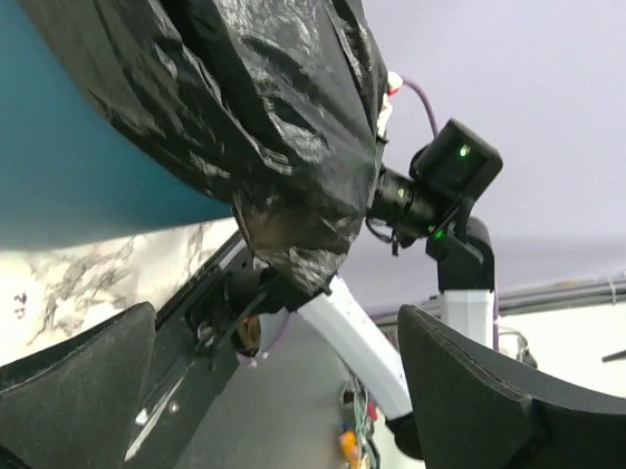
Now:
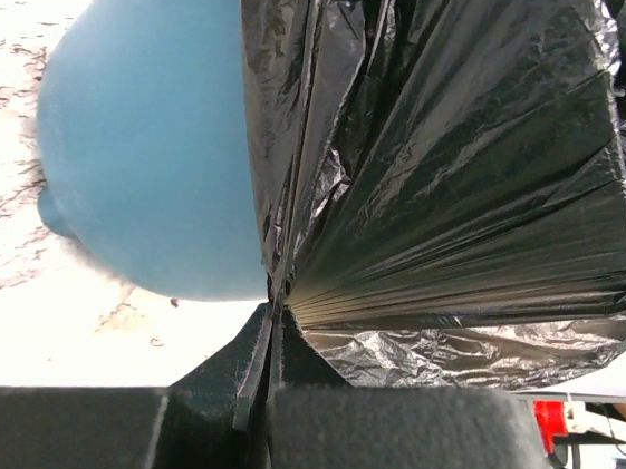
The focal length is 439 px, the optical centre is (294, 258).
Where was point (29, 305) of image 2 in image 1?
out of view
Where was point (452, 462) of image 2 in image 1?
on the gripper
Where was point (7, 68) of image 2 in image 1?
out of view
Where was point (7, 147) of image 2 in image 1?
out of view
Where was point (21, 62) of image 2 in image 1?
out of view
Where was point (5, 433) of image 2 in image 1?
on the gripper
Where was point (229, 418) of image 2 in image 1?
on the gripper
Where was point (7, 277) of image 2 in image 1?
out of view
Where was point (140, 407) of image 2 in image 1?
on the gripper
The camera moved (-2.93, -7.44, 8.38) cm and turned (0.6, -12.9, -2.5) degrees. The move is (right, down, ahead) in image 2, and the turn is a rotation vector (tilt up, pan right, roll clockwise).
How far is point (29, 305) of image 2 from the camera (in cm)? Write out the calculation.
Same point in image 1: out of view, so can't triangulate
Depth ~ 24.9 cm
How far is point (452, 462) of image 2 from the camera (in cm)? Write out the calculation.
Same point in image 1: it moves with the camera, so can't triangulate
Depth ~ 3.0 cm
